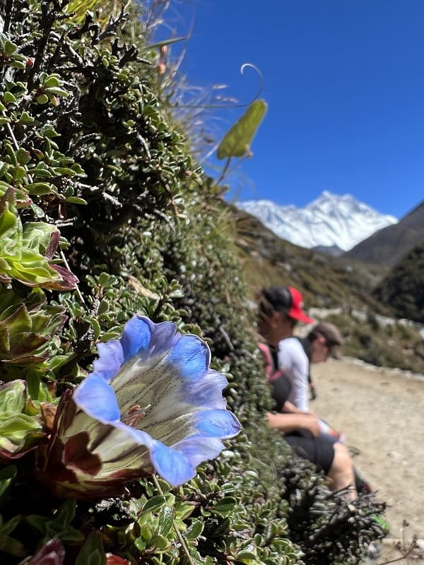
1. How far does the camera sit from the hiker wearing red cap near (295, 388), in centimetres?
279.9 centimetres.
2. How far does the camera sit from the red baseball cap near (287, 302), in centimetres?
283.5 centimetres.
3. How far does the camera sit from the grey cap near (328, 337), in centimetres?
368.2 centimetres.
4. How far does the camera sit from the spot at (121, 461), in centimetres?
126.3 centimetres.
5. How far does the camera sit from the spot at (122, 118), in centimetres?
162.8 centimetres.
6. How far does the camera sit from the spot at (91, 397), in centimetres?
119.4 centimetres.
